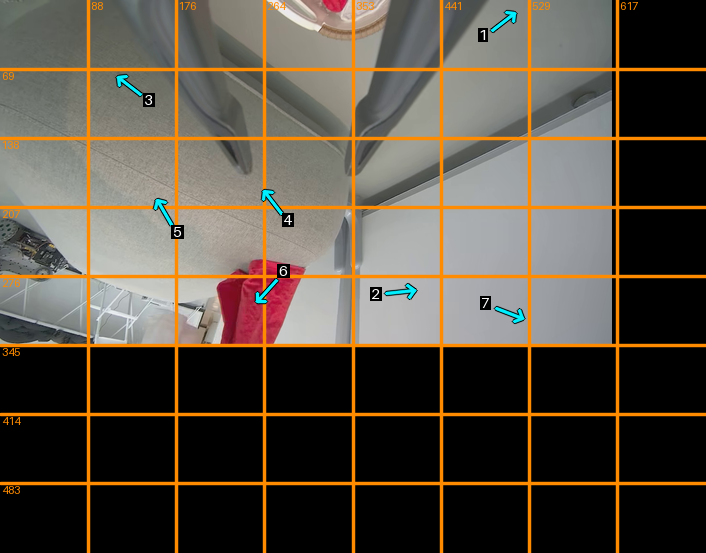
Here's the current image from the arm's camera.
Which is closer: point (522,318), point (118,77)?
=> point (118,77)
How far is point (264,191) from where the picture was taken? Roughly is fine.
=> 34 cm
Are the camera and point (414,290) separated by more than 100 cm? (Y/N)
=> N
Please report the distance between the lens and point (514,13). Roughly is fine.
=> 34 cm
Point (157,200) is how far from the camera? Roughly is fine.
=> 30 cm
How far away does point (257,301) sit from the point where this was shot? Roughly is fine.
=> 36 cm
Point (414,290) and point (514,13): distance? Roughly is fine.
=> 52 cm
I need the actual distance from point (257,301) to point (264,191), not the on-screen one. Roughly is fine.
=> 18 cm
